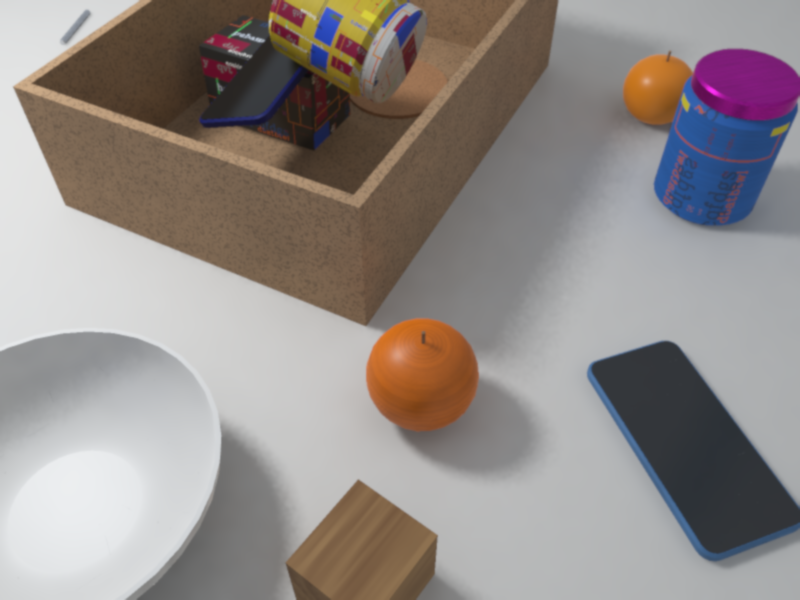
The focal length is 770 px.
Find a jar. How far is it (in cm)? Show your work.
Location: (726, 135)
Edges: (686, 219), (762, 52)
Size in the image = √((762 − 686)² + (219 − 52)²) = 183 px
Real size ≈ 14.0 cm
Distance from the camera = focal length × real size / size in the image = 770 × 14.0 / 183 = 58.9 cm
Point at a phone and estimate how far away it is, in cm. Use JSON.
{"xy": [255, 90], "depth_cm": 62.4}
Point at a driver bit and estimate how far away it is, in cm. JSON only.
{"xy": [75, 27], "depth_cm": 85.8}
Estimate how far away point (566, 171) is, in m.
0.70
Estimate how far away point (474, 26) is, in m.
0.81
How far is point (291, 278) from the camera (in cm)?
58.2
